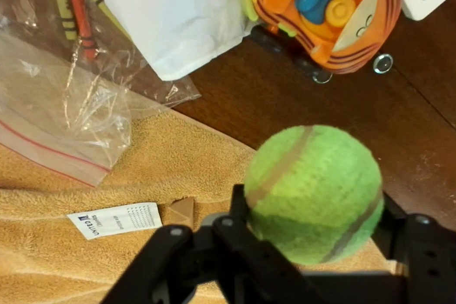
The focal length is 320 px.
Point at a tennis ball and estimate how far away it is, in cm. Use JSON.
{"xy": [314, 195], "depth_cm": 12.1}
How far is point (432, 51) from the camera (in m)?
0.314
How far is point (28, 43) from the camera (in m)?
0.212
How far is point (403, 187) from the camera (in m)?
0.419
